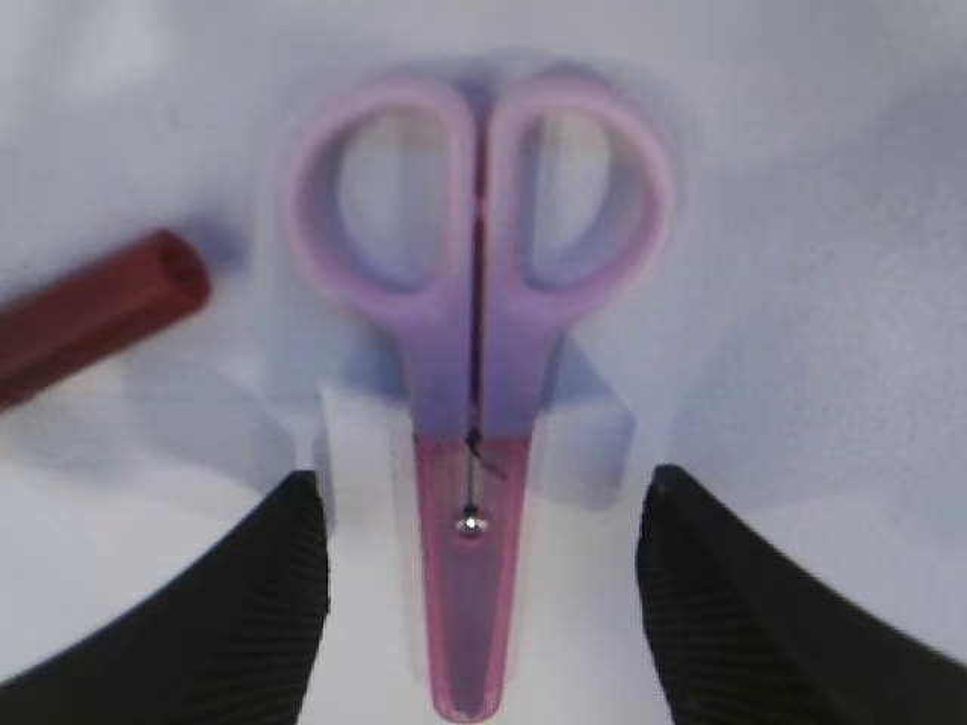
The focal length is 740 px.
> What move in the gripper's own frame would carry the fingertips to the scissors in inches?
left: 0.0 / up: 1.1 / forward: 0.1
